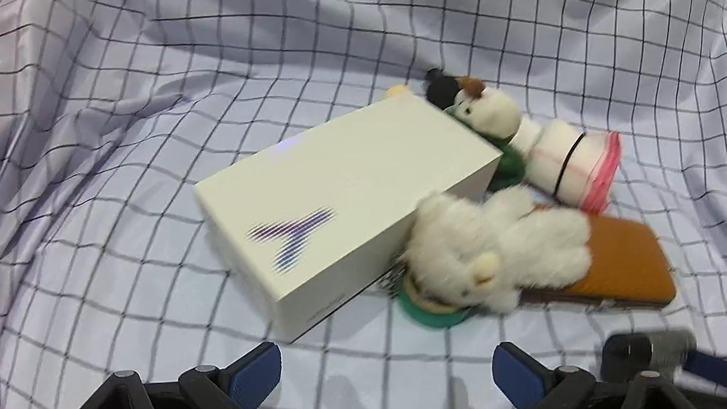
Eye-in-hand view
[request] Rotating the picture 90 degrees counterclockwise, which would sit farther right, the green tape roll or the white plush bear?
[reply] The green tape roll.
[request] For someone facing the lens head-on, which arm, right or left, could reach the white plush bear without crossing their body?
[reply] Left.
